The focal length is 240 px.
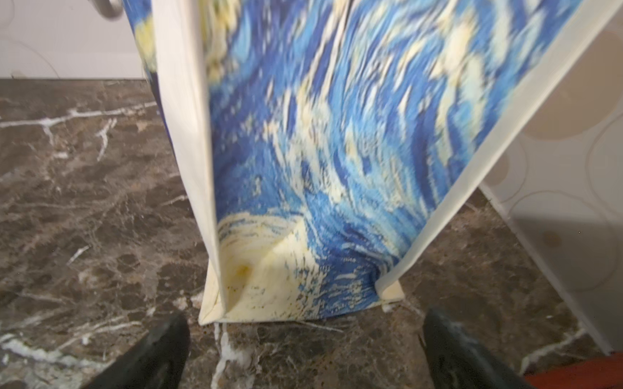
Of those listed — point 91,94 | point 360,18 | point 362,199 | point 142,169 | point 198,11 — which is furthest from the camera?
point 91,94

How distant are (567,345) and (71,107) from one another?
0.557 metres

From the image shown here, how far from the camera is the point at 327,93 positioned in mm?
109

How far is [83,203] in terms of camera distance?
0.718ft

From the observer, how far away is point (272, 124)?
105 mm

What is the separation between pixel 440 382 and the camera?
0.286 ft

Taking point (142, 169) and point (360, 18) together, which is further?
point (142, 169)

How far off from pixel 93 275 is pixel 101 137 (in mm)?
166

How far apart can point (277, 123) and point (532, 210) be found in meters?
0.341

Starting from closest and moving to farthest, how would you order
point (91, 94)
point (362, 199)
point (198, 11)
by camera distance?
point (198, 11)
point (362, 199)
point (91, 94)

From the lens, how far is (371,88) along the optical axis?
117 millimetres

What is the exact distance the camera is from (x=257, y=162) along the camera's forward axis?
0.366ft

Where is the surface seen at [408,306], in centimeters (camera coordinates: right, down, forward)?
(7.9, 8.4, 20.1)

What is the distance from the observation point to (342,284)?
0.191 metres

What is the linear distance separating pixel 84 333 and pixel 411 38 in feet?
0.840

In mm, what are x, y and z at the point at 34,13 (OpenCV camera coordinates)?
(-374, -228, 306)

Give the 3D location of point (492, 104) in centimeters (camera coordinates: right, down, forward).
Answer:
(7.9, -3.7, 10.6)

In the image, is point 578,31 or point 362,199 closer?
point 578,31

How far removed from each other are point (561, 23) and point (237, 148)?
0.127 m

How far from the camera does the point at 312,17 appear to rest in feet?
0.282

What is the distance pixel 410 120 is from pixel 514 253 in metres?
0.206

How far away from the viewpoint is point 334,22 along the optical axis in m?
0.091

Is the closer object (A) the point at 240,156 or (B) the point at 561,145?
(A) the point at 240,156
